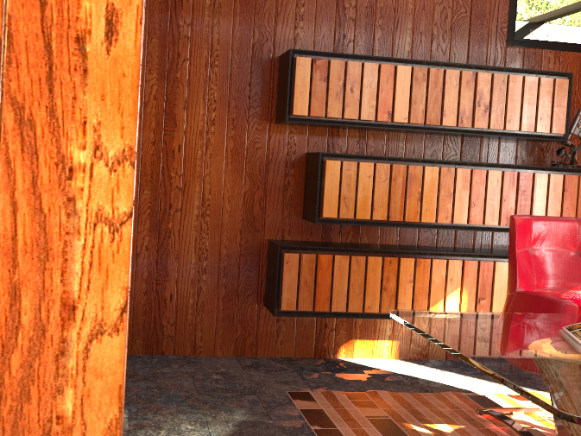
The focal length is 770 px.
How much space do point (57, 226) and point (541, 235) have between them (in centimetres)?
312

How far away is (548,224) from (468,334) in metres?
1.46

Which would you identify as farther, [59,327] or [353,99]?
[353,99]

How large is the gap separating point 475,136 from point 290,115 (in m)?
1.17

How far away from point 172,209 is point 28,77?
3487 mm

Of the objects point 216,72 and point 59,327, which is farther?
point 216,72

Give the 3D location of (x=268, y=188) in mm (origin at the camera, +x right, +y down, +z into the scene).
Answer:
(-125, -170, 4417)

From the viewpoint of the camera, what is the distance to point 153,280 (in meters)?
4.31

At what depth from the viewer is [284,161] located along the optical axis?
442cm

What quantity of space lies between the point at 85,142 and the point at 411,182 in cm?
352

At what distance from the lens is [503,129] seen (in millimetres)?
4380

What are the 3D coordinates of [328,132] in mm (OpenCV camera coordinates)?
(220, -499, 4467)

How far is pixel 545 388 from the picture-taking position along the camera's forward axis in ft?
5.96

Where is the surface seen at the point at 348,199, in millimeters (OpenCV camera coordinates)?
(314, -104, 4190)

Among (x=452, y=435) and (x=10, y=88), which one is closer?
(x=10, y=88)

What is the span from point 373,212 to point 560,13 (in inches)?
70.3

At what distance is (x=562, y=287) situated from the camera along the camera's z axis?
363 cm

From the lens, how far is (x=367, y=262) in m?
4.25

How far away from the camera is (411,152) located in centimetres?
458

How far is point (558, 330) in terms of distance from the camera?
254 centimetres

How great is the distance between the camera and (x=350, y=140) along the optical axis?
14.8 ft

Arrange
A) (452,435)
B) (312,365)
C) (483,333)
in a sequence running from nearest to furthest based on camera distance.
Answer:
1. (483,333)
2. (452,435)
3. (312,365)

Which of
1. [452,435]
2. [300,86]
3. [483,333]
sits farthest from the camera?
[300,86]
